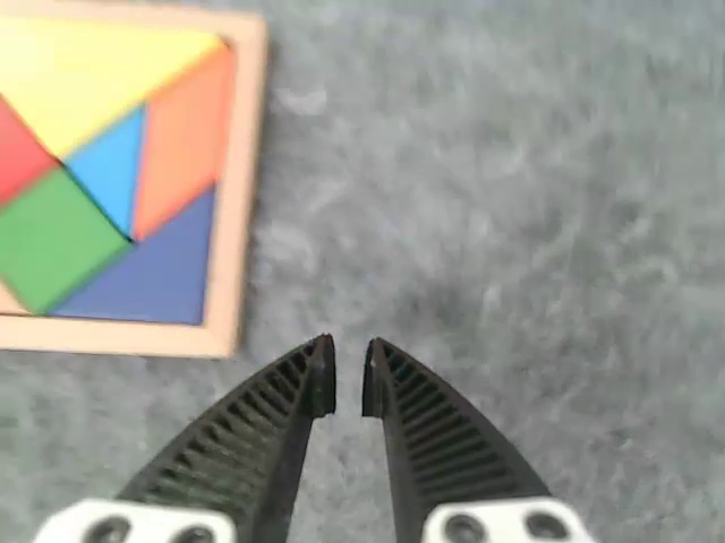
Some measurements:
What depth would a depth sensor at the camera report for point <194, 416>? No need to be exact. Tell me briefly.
Maybe 17 cm.

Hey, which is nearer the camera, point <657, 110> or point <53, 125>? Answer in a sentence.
Point <53, 125> is the nearer one.

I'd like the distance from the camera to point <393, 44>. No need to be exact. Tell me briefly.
20 cm from the camera.

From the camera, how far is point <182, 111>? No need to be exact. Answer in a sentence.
I'd say 17 cm.

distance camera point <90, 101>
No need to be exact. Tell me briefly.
Roughly 17 cm from the viewpoint.

